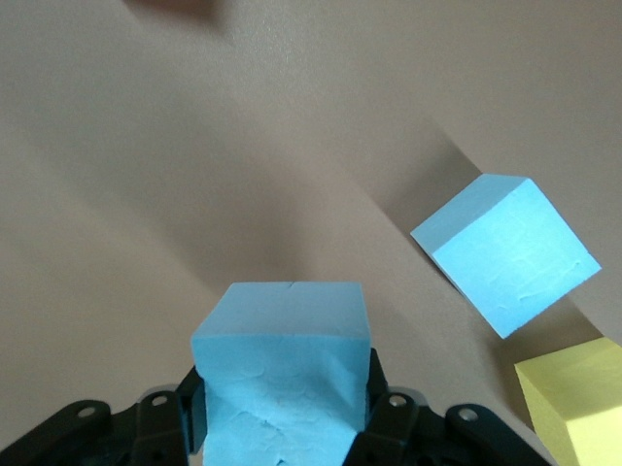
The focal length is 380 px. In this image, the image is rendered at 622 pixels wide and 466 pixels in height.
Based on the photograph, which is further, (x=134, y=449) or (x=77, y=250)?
(x=77, y=250)

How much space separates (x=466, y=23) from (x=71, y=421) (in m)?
0.265

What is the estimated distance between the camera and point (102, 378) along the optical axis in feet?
0.927

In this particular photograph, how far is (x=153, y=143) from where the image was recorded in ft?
0.806

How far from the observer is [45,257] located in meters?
0.266

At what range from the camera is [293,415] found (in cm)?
13.0

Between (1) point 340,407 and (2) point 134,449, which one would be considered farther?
(1) point 340,407

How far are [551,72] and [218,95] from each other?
0.203 meters

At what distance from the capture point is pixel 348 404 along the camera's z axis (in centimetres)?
12.9

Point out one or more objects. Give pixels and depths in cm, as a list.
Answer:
- blue block (282, 359): 12.7 cm

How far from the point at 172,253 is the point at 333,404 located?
173 millimetres

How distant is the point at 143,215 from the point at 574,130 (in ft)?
0.925

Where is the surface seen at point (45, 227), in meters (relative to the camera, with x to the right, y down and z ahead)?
(-0.189, -0.007, 0.262)

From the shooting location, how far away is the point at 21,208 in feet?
0.854

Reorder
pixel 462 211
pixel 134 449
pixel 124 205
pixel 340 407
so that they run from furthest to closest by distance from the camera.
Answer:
1. pixel 124 205
2. pixel 462 211
3. pixel 340 407
4. pixel 134 449

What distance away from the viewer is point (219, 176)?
24.7 cm

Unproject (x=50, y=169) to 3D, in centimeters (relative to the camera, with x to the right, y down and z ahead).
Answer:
(-17.9, -4.6, 25.3)

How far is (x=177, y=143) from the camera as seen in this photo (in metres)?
0.245
